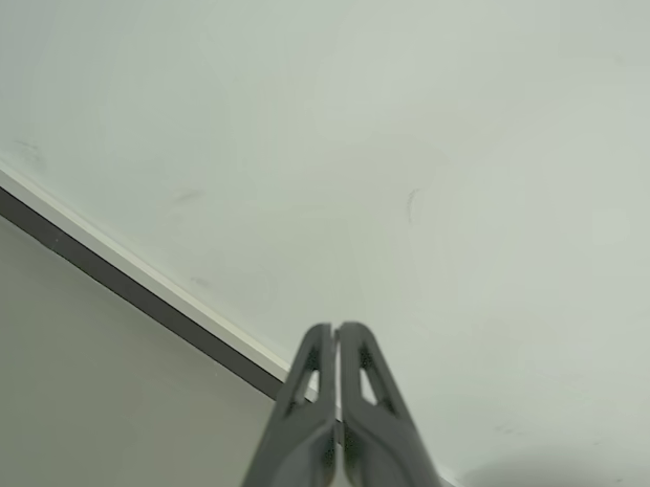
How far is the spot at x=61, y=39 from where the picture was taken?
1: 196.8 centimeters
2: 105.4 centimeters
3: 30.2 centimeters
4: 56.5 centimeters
4

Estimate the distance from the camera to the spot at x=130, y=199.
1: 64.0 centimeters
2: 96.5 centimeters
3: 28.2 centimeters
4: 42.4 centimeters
1

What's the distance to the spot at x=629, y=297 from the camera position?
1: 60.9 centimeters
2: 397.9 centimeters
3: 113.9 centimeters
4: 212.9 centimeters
1

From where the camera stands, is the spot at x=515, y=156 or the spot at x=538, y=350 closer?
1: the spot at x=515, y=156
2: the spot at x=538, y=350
1

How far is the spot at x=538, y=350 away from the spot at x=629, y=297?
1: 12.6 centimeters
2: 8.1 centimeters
1

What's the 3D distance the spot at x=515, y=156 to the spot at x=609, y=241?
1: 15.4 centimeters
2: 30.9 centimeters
1

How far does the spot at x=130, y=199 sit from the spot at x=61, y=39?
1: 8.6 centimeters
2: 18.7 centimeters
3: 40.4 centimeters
2

